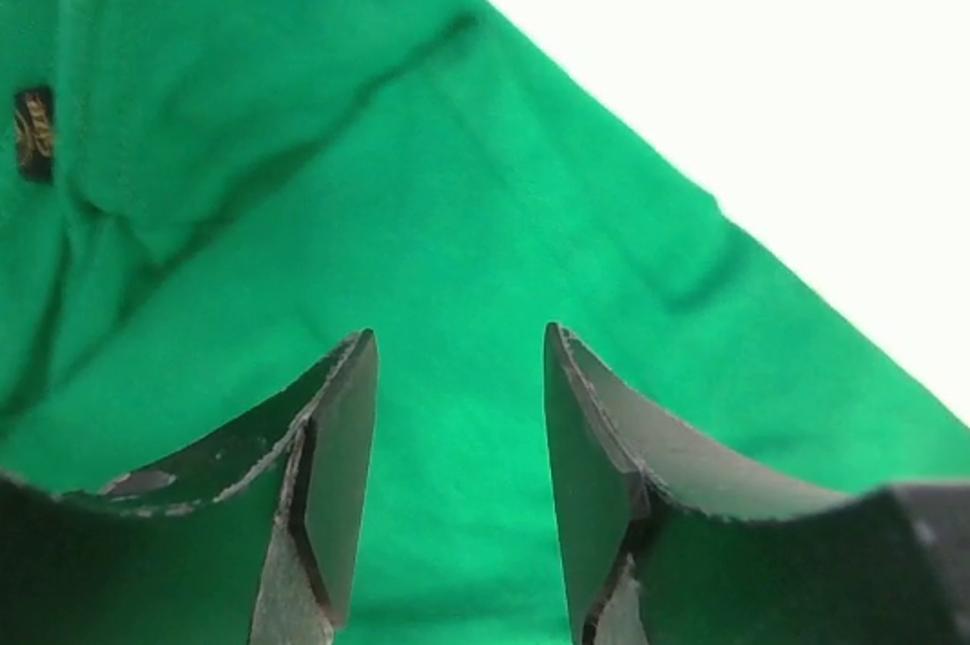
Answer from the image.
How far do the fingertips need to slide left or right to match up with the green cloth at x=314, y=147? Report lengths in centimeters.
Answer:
Left 4 cm.
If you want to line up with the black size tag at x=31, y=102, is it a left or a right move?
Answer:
Left.
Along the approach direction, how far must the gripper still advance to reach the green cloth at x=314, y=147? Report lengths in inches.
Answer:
2 in.
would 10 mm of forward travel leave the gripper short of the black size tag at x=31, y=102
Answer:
Yes.
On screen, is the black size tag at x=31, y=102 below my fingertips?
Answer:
No.
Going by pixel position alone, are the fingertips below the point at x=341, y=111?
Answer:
Yes.
